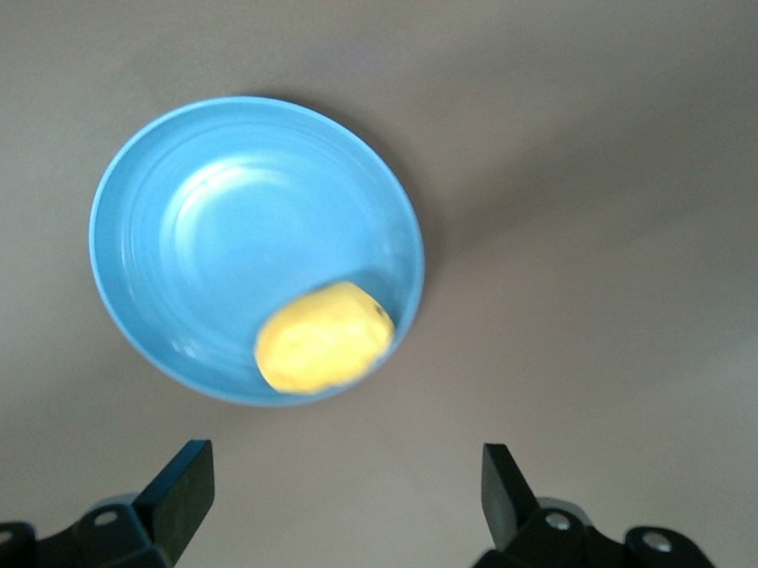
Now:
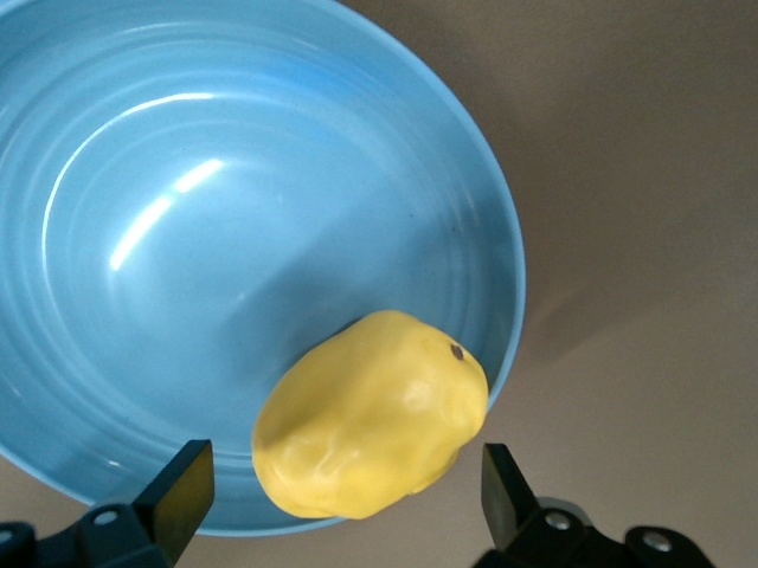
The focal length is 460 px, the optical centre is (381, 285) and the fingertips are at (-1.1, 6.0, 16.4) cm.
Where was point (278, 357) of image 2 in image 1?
[282, 296]
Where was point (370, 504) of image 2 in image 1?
[317, 381]
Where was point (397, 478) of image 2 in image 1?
[334, 368]
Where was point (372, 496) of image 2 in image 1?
[319, 377]
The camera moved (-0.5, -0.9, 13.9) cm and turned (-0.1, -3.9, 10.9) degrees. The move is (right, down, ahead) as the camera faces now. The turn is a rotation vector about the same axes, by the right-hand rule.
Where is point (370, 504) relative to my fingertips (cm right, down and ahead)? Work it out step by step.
Match in image 1: (317, 381)
Lens distortion: small
Corrected for the turn = (317, 381) rotated by (0.1, 3.9, -10.9) degrees = (368, 387)
Disparity in y = 387 - 504 = -117 px
Pixels from centre = 387 - 285 = 102 px
Depth = (focal length · move down - pixels from centre · move ahead) / disparity = (460 · (-0.9) - 102 · 13.9) / (-117) = (-414 - 1417.8) / (-117) = -1831.8 / (-117) = 15.7 cm
Right of the camera = (x - centre x) · depth / focal length = (370 - 381) · 15.7 / 460 = -0.4 cm
Down from the camera = (y - centre y) · depth / focal length = (504 - 285) · 15.7 / 460 = 7.5 cm
Offset = (right, down, depth) - fingertips = (-0.4, 7.5, 15.7) - (-1.1, 6.0, 16.4) = (0.7, 1.5, -0.7) cm
Would closing now pinch that exact spot? maybe
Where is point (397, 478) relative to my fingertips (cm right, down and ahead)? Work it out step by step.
Match in image 1: (334, 368)
Lens distortion: small
Corrected for the turn = (334, 368) rotated by (0.1, 3.9, -10.9) degrees = (382, 371)
Disparity in y = 371 - 478 = -107 px
Pixels from centre = 371 - 285 = 86 px
Depth = (focal length · move down - pixels from centre · move ahead) / disparity = (460 · (-0.9) - 86 · 13.9) / (-107) = (-414 - 1195.4) / (-107) = -1609.4 / (-107) = 15.0 cm
Right of the camera = (x - centre x) · depth / focal length = (397 - 381) · 15.0 / 460 = 0.5 cm
Down from the camera = (y - centre y) · depth / focal length = (478 - 285) · 15.0 / 460 = 6.3 cm
Offset = (right, down, depth) - fingertips = (0.5, 6.3, 15.0) - (-1.1, 6.0, 16.4) = (1.6, 0.3, -1.4) cm
Would closing now pinch that exact spot? yes
